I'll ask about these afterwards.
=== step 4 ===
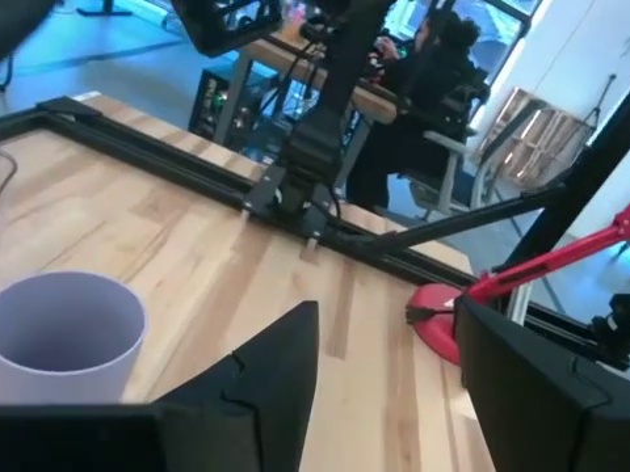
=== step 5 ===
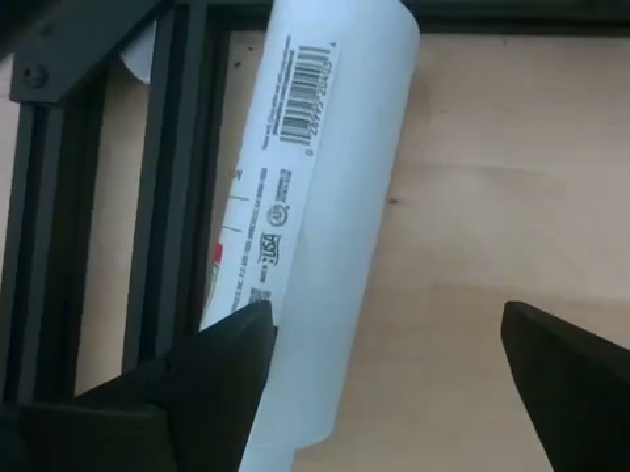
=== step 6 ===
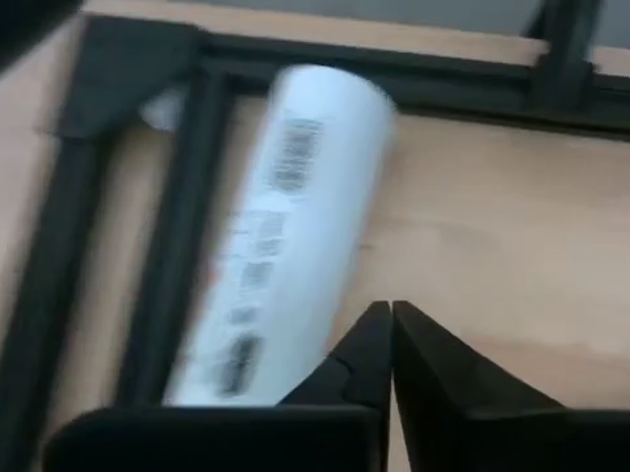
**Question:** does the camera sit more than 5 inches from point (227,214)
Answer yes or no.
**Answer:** yes

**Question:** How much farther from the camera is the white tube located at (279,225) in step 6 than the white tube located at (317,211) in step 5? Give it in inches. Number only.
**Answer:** 1.2

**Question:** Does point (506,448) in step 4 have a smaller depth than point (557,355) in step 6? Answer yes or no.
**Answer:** yes

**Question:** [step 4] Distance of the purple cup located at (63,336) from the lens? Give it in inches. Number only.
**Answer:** 11.2

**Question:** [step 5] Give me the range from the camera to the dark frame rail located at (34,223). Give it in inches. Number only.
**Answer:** 6.6

